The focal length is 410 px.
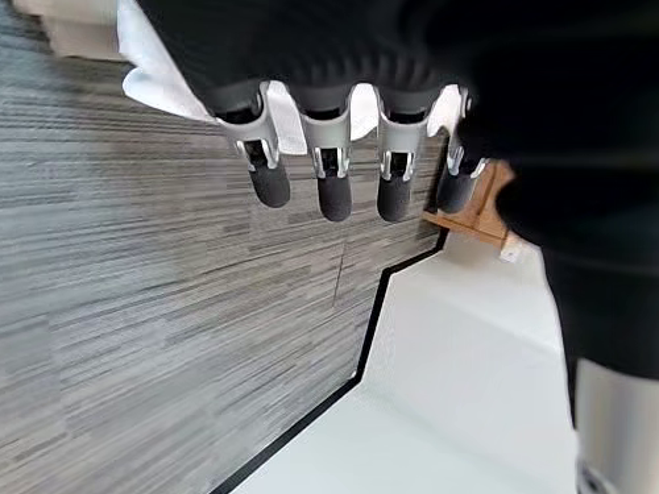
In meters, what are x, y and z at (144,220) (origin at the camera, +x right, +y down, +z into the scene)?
(-0.323, -0.043, 0.765)

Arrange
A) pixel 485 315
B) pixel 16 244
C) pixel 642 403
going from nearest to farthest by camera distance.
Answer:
pixel 642 403 < pixel 16 244 < pixel 485 315

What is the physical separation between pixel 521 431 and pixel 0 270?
4.931ft

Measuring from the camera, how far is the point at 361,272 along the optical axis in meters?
1.43

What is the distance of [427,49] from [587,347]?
6.0 centimetres

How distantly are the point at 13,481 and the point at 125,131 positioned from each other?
0.64m

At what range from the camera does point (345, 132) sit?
0.15 meters

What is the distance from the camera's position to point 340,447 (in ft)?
4.52

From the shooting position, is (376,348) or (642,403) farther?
(376,348)

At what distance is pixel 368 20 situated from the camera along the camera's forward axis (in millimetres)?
66

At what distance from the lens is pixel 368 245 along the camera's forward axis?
1405mm

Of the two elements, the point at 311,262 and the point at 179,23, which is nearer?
the point at 179,23

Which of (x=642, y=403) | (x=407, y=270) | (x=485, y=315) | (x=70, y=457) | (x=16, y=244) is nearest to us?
(x=642, y=403)

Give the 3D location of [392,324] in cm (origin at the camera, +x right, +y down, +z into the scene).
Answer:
(24.9, 31.2, 160.1)

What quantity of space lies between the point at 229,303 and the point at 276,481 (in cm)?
63.8

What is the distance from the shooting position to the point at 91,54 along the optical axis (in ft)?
1.72

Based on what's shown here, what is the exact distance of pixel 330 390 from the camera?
1.58 meters

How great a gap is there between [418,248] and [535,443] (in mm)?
860

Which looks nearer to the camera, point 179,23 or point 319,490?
point 179,23

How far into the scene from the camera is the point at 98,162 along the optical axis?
2.228 feet

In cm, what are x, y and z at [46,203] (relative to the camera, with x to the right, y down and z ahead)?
(-40.7, -6.0, 64.4)

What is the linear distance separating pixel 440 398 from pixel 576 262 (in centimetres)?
161.9

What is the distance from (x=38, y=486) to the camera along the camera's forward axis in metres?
0.77
